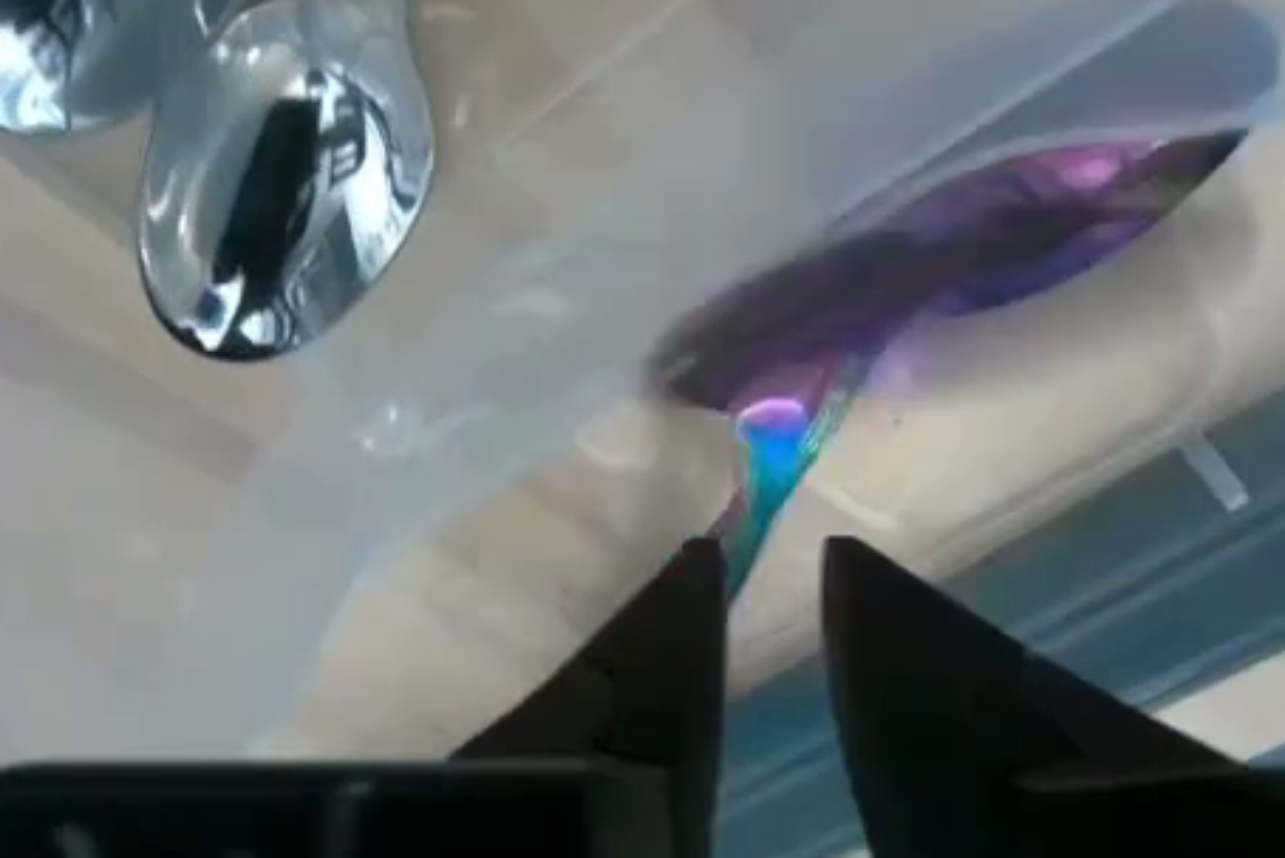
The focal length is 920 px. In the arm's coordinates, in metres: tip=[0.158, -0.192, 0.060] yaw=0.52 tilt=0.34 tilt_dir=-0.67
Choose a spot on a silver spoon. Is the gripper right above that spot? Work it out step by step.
Silver spoon: pixel (292, 128)
Where the gripper would land: (718, 305)
Offset right in the picture ≈ -0.057 m
Offset up in the picture ≈ 0.039 m
Picture right, in the arm's axes = (cos(yaw), sin(yaw)) = (cos(0.52), sin(0.52)) = (0.868, 0.497)
Picture up, in the arm's axes = (-sin(yaw), cos(yaw)) = (-0.497, 0.868)
Move = offset right × picture right + offset up × picture up = -0.057 × (0.868, 0.497) + 0.039 × (-0.497, 0.868) = (-0.069, 0.006) m
Goal = tip + move = (0.158, -0.192) + (-0.069, 0.006) = (0.089, -0.186) m
Length of the move = √((-0.069)² + 0.006²) = 0.069 m
Lined up (within 0.02 m)? 0.069 ≥ 0.02, so no
